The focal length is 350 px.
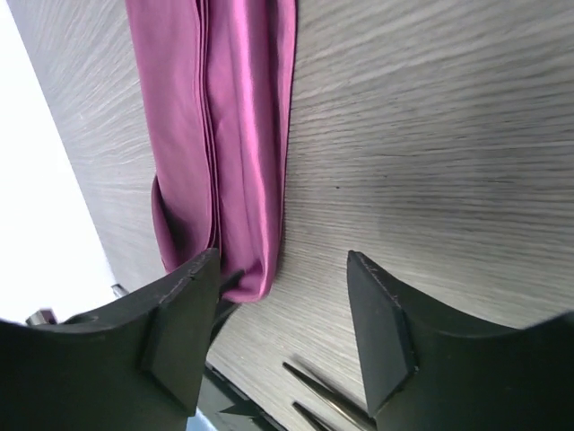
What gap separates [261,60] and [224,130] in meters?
0.065

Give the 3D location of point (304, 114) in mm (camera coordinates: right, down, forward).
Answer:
(8, -49, 171)

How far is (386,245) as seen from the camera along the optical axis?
0.160 meters

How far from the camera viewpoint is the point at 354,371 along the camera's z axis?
212mm

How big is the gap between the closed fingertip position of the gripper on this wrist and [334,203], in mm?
44

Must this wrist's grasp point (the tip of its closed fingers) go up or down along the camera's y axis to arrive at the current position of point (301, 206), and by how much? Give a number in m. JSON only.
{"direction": "up", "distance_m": 0.023}

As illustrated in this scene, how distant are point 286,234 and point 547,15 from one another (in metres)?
0.157

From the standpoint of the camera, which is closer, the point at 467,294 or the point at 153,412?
the point at 153,412

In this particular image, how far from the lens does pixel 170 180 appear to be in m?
0.293

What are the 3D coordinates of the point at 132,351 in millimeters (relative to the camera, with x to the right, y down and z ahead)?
(-30, 26, 67)

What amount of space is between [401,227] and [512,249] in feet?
0.141

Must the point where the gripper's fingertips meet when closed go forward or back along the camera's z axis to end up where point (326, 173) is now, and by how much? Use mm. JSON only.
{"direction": "forward", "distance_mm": 24}

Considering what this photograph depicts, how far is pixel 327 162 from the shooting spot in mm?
171

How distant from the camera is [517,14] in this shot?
97 millimetres

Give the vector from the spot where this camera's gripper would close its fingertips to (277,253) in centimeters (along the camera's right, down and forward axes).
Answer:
(-0.4, 0.6, 7.3)

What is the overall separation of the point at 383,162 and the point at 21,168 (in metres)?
0.808

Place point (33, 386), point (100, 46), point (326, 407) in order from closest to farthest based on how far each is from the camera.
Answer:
point (33, 386), point (326, 407), point (100, 46)

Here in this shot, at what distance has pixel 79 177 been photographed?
2.234 feet

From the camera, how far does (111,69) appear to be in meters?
0.348

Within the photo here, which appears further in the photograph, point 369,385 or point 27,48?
point 27,48

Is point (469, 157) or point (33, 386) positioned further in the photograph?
point (469, 157)

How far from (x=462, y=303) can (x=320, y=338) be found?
0.362ft

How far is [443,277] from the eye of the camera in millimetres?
144

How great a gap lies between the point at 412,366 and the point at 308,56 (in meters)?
0.134

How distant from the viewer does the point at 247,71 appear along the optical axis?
17.1 centimetres

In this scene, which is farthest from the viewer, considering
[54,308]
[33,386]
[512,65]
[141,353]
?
[54,308]

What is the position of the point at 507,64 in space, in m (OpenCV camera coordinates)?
(0.064, -0.044, 0.102)
